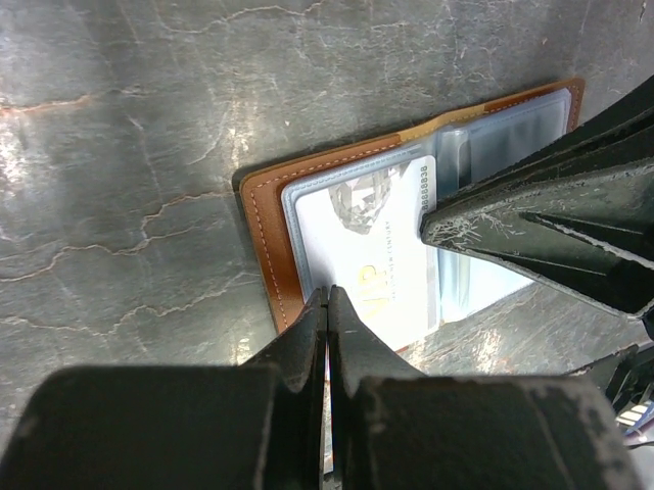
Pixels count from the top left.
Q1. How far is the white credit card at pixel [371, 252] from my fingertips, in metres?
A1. 0.024 meters

